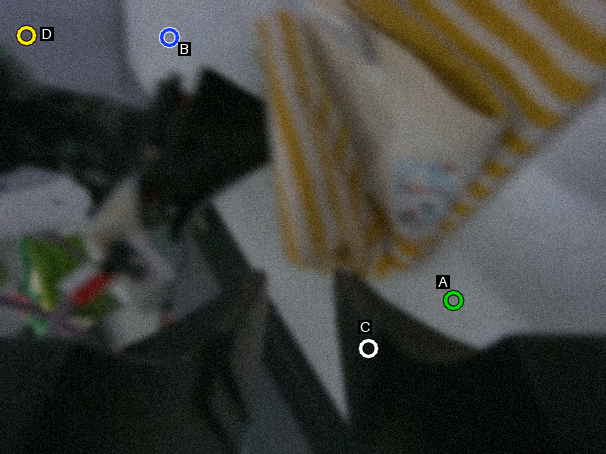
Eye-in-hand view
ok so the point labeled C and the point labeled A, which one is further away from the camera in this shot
the point labeled A
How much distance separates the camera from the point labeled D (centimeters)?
58.6 cm
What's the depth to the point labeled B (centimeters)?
49.1 cm
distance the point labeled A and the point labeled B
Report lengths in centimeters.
47.6 cm
